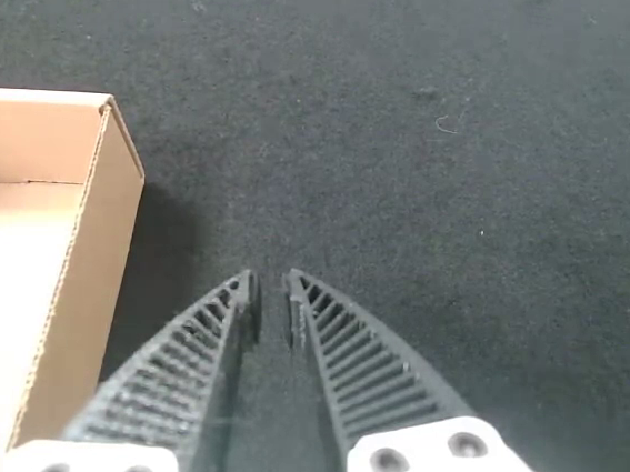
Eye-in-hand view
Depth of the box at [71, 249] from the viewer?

14.8 centimeters

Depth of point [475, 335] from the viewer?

18.9 centimeters

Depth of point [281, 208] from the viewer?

21.3 centimeters

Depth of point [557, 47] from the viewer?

26.7 centimeters

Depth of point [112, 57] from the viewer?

25.5 centimeters

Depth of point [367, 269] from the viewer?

20.0 centimeters

